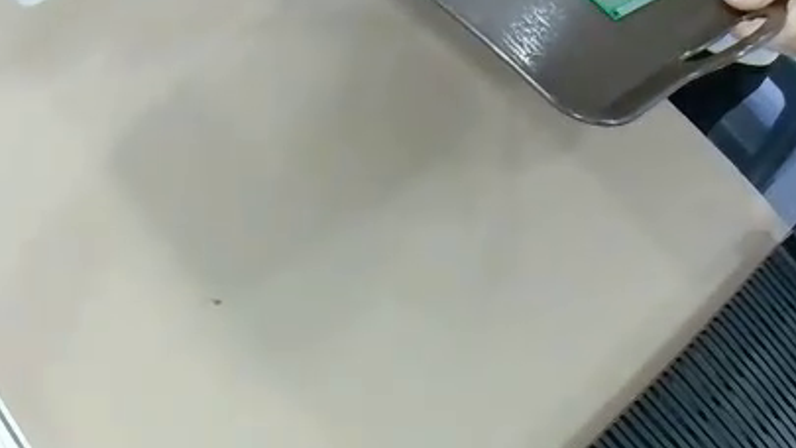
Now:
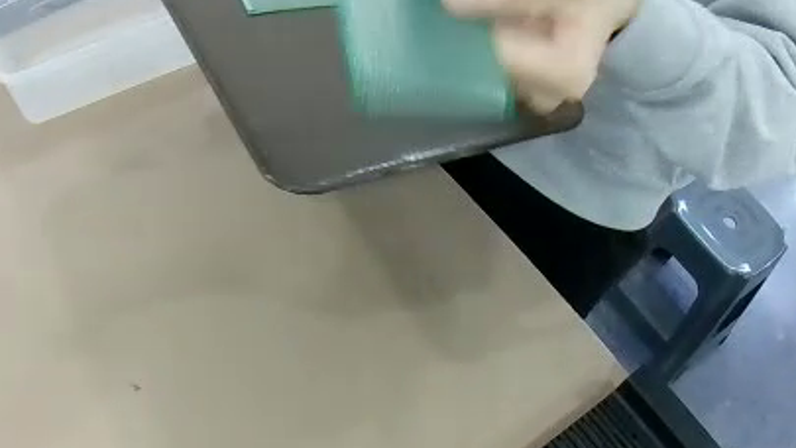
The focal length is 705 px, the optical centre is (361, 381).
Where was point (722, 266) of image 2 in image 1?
out of view
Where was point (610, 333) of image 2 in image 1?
hidden
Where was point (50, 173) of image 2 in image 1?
[60, 58]
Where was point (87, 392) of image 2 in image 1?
[156, 315]
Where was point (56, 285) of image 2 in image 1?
[92, 190]
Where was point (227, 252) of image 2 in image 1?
[297, 116]
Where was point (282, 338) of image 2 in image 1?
[385, 214]
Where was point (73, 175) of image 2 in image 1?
[89, 54]
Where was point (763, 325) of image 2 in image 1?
out of view
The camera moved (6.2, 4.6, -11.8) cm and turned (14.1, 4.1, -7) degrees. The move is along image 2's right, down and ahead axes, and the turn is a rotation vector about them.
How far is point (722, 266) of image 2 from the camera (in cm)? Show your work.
In image 1: out of view, so can't triangulate
Depth by eye ≈ 133.7 cm
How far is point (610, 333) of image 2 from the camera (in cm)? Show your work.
In image 1: hidden, so can't triangulate
Depth by eye ≈ 166.5 cm
